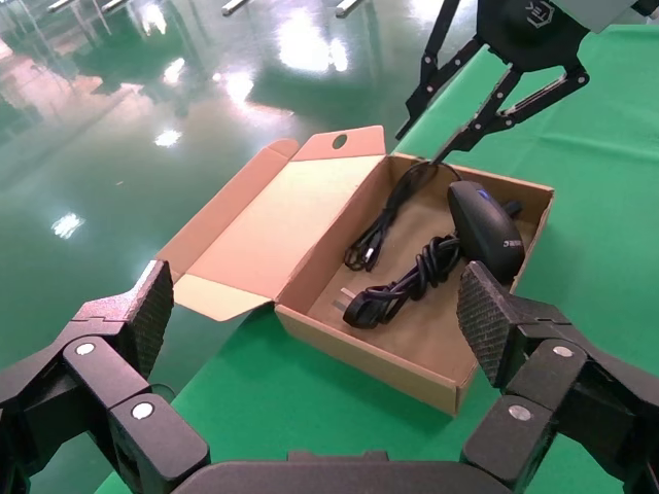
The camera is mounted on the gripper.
(1) How far from the camera would you say the black mouse seen at x=483, y=226 is? Tell me briefly.
Solution: Maybe 426 millimeters.
(2) Please determine how far apart the black mouse seen at x=483, y=226 and the point at x=118, y=108 are. Answer in a sentence.
Solution: It's about 2597 millimeters.
(3) Is the point at x=616, y=397 farther from the camera than the point at x=485, y=87?
Solution: no
(4) Compute the depth of the point at x=118, y=108 in camera coordinates. Answer in a sentence.
Solution: The camera is 2494 millimeters from the point at x=118, y=108.
